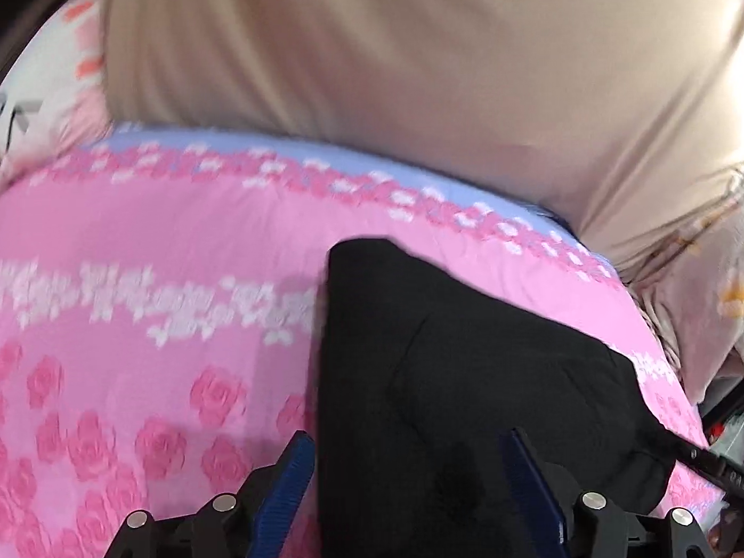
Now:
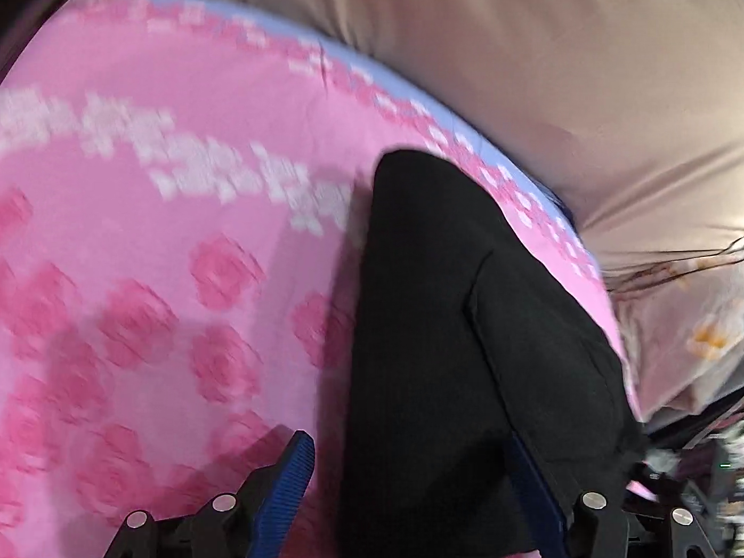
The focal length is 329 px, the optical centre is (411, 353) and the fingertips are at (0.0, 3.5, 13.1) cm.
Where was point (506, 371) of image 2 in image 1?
[442, 434]
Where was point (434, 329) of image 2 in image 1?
[369, 412]
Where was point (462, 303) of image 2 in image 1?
[392, 383]
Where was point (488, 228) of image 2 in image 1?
[425, 293]
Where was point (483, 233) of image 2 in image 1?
[420, 299]
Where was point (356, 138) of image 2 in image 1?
[315, 236]
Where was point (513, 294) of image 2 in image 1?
[456, 349]
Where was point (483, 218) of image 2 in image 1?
[419, 285]
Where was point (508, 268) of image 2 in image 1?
[450, 325]
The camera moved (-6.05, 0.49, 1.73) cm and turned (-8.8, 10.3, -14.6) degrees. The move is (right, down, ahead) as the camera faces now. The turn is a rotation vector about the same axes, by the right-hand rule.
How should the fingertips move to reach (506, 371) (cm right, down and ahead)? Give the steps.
In image 1: (442, 434)
Lens distortion: small
Corrected for the turn = (442, 434) rotated by (8.8, -10.3, 14.6) degrees = (369, 380)
Parallax in x = 369 − 506 = -137 px
Pixels from centre = 369 − 411 = -42 px
Depth = (focal length × move right − pixels from centre × move ahead) / parallax = (329 × (-6.05) − (-42) × 1.73) / (-137) = (-1990.45 − (-72.66)) / (-137) = -1917.79 / (-137) = 14.0 cm
Right of the camera ≈ 4.2 cm
Down from the camera ≈ 0.8 cm
Offset = (right, down, depth) − fingertips = (4.2, 0.8, 14.0) − (0.0, 3.5, 13.1) = (4.2, -2.7, 0.9) cm
Between the fingers? no
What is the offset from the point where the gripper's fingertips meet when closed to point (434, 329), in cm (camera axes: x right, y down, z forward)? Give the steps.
In image 1: (369, 412)
Lens distortion: small
Corrected for the turn = (369, 412) rotated by (8.8, -10.3, 14.6) degrees = (301, 342)
Parallax in x = 301 − 434 = -133 px
Pixels from centre = 301 − 411 = -110 px
Depth = (focal length × move right − pixels from centre × move ahead) / parallax = (329 × (-6.05) − (-110) × 1.73) / (-133) = (-1990.45 − (-190.3)) / (-133) = -1800.15 / (-133) = 13.5 cm
Right of the camera = (x − centre x) × depth / focal length = (434 − 411) × 13.5 / 329 = 0.9 cm
Down from the camera = (y − centre y) × depth / focal length = (329 − 353) × 13.5 / 329 = -1.0 cm
Offset = (right, down, depth) − fingertips = (0.9, -1.0, 13.5) − (0.0, 3.5, 13.1) = (0.9, -4.5, 0.4) cm
Between the fingers? no
